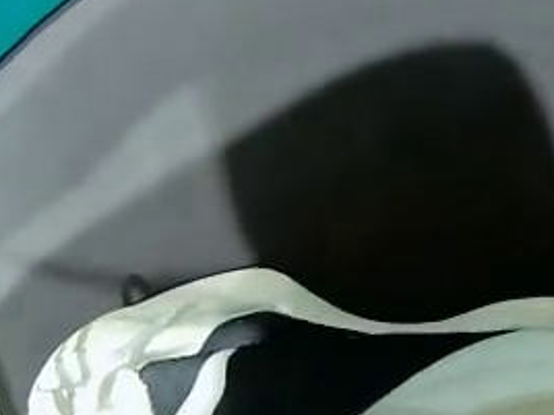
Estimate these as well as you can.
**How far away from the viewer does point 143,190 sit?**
21 centimeters

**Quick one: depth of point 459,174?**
14 centimeters

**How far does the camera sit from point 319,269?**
16 centimeters

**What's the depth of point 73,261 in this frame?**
24 centimeters

